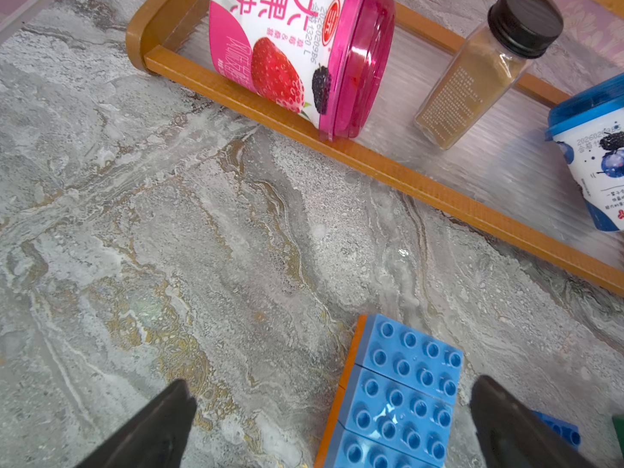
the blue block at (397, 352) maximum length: 2.6 in
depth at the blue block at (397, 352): 7.1 in
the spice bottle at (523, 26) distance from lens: 6.6 in
